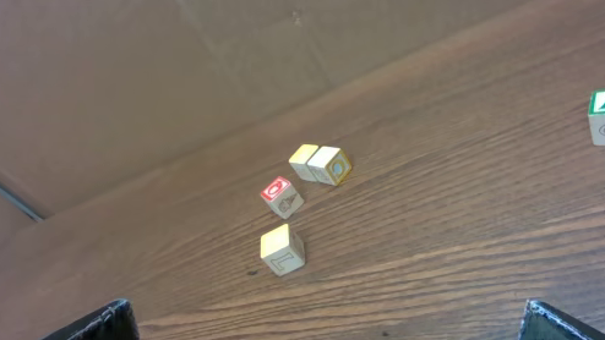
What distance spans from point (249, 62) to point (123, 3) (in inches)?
8.05

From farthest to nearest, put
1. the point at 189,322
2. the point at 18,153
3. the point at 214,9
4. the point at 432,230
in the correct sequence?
1. the point at 18,153
2. the point at 214,9
3. the point at 189,322
4. the point at 432,230

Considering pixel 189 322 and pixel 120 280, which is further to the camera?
pixel 120 280

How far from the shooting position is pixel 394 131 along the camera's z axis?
1.470 feet

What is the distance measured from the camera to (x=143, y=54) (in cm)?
66.7

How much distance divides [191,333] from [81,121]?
1.888 feet

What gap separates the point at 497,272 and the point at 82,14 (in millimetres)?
684

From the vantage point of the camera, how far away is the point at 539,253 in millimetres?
249

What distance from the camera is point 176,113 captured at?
72.9 centimetres

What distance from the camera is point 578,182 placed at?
0.271 m

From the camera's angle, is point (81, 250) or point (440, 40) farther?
point (81, 250)

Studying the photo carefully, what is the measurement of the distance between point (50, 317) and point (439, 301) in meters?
0.546

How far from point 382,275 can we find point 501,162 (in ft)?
0.461

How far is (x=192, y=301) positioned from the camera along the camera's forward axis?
0.414 m

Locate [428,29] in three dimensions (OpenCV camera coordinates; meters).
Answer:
(0.179, -0.199, 0.557)

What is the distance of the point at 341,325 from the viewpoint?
29.3 cm

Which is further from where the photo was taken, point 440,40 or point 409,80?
point 440,40

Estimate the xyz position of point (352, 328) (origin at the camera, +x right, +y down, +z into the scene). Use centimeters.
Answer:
(3.7, 11.6, 28.7)

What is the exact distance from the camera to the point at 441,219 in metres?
0.316

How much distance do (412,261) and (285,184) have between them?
17.1 centimetres

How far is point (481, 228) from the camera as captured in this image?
0.946 feet

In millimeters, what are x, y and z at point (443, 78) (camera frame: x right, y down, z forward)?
(173, -111, 477)

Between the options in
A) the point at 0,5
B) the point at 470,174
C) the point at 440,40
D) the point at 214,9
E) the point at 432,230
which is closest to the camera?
the point at 432,230
